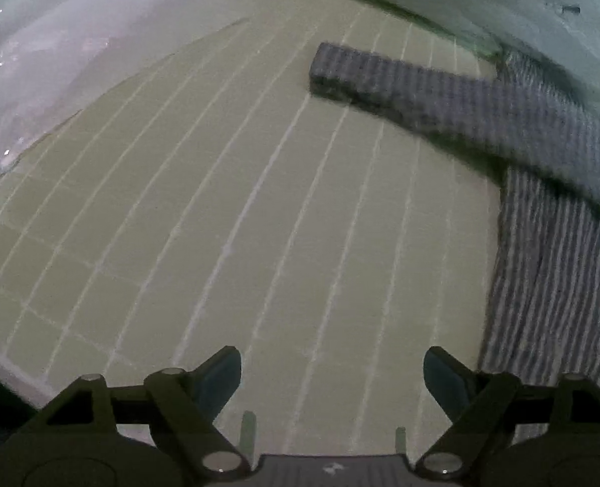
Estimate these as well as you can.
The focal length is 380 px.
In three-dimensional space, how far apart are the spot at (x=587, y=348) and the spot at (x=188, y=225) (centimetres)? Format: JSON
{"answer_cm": 31}
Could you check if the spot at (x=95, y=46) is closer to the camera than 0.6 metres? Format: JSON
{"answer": true}
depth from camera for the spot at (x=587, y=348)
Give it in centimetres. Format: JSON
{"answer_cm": 22}
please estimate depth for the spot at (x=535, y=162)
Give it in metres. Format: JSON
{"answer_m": 0.30}
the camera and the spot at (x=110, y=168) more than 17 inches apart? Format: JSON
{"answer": false}
